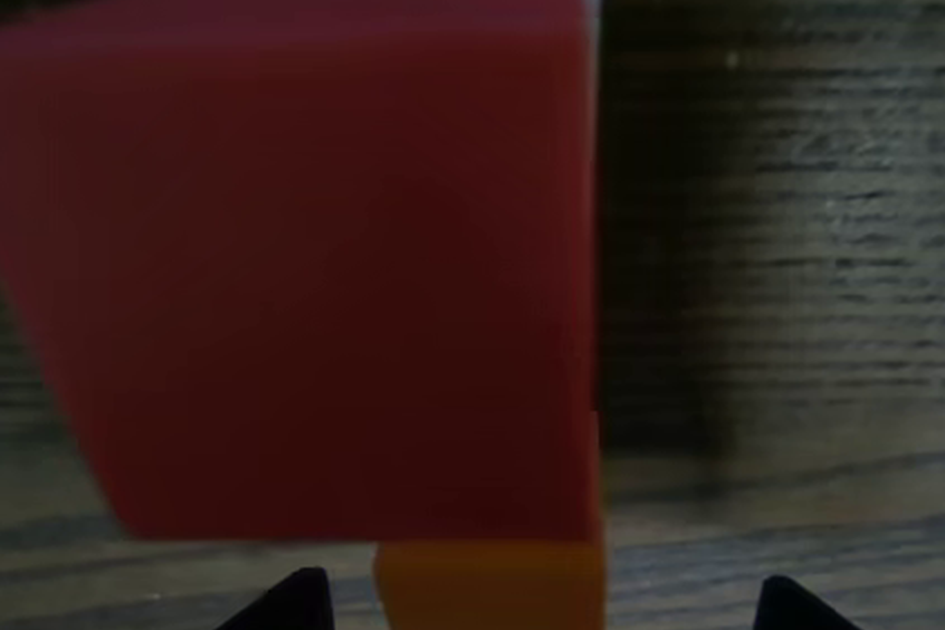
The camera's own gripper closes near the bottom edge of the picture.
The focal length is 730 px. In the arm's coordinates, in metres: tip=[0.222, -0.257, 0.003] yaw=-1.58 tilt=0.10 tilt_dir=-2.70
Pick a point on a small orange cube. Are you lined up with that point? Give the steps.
Small orange cube: at (494, 615)
Going straight down, the gripper lands at: (535, 618)
Gap right in the image ≈ -0.004 m
Gap up in the image ≈ 0.013 m
Image right, in the arm's axes = (cos(yaw), sin(yaw)) = (cos(-1.58), sin(-1.58)) = (-0.009, -1.000)
Image up, in the arm's axes = (-sin(yaw), cos(yaw)) = (1.000, -0.009)
Move = gap right × image right + gap up × image up = -0.004 × (-0.009, -1.000) + 0.013 × (1.000, -0.009) = (0.013, 0.004) m
New position = tip + move = (0.222, -0.257) + (0.013, 0.004) = (0.235, -0.253) m
Length of the move = √(0.013² + 0.004²) = 0.014 m
Lined up (within 0.02 m)? 0.014 < 0.02, so yes
